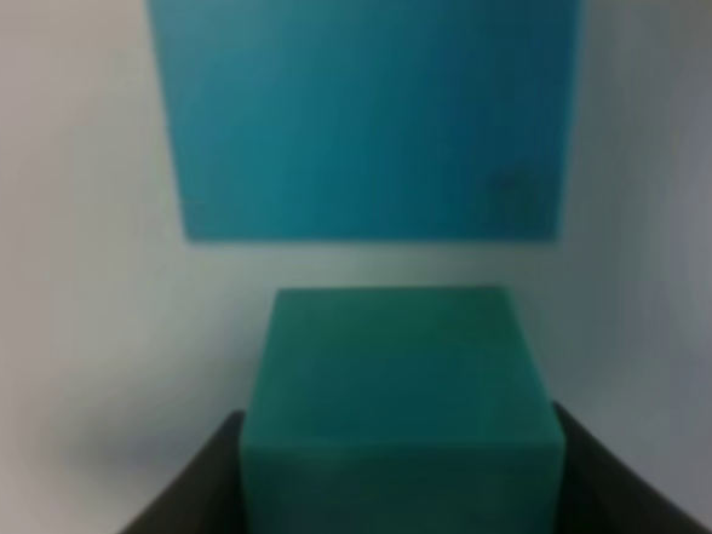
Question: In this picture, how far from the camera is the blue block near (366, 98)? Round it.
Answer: 11 cm

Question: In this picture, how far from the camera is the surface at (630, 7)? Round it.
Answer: 10 cm

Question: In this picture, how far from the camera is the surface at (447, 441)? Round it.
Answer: 10 cm

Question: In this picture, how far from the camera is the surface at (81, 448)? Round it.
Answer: 10 cm

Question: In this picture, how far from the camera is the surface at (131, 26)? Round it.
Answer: 10 cm

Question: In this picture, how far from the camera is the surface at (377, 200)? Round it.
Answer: 11 cm

